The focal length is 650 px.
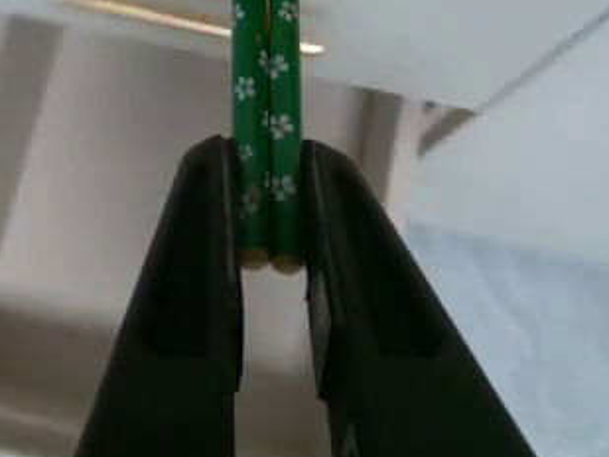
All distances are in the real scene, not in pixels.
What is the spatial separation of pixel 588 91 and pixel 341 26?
18.3 cm

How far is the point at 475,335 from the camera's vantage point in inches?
41.63

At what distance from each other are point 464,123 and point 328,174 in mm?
471

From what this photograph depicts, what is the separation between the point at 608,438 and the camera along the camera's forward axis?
107.9 centimetres

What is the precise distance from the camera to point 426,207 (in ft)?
3.018

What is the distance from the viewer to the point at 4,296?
1.918 ft

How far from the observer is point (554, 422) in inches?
42.11

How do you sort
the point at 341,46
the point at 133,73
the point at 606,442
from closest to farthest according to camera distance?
the point at 341,46 → the point at 133,73 → the point at 606,442

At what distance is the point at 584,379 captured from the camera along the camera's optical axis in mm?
1072

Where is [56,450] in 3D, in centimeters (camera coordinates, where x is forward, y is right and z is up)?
(42.9, -16.9, -15.1)

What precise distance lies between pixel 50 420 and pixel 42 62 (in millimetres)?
333

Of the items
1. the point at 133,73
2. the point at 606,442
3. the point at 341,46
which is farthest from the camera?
the point at 606,442

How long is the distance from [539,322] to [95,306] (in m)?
0.728

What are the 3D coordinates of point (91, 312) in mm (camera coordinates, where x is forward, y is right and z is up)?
(597, -203, -80)

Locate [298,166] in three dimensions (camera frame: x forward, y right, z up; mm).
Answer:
(131, -2, 13)

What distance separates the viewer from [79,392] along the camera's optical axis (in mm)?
582

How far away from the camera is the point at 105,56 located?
62.4 centimetres

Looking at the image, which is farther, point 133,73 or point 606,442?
point 606,442

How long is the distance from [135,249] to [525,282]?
2.224 feet

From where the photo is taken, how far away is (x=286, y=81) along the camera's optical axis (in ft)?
0.435

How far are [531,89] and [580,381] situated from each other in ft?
2.414
